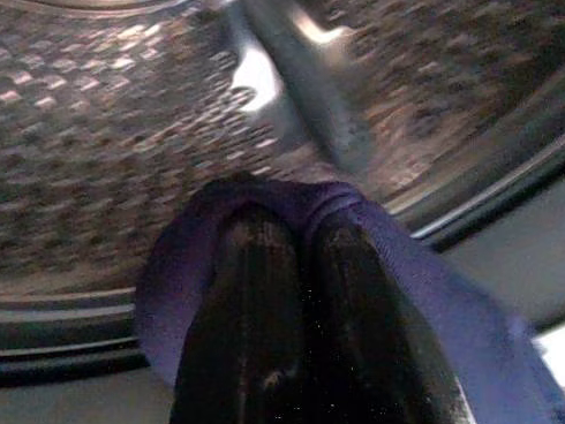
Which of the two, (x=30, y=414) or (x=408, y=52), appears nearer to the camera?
(x=30, y=414)

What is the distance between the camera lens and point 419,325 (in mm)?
64

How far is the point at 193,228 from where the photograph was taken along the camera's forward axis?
9.4cm

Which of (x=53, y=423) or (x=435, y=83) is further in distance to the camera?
(x=435, y=83)

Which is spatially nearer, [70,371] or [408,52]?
[70,371]

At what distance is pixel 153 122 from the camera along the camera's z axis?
1.156 ft

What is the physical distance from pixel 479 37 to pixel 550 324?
181 millimetres

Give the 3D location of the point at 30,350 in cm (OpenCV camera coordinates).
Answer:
(-12.5, 6.9, 22.6)

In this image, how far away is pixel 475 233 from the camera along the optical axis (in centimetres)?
29.0

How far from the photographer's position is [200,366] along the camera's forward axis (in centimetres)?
5.9

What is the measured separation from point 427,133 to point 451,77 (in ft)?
0.13

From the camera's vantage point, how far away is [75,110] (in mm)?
327

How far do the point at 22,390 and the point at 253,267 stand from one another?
19.6 cm

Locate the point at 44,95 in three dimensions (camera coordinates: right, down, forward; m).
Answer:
(-0.169, -0.083, 0.320)

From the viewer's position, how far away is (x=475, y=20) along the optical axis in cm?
30.8

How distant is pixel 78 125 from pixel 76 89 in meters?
0.03

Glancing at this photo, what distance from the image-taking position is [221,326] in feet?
0.20
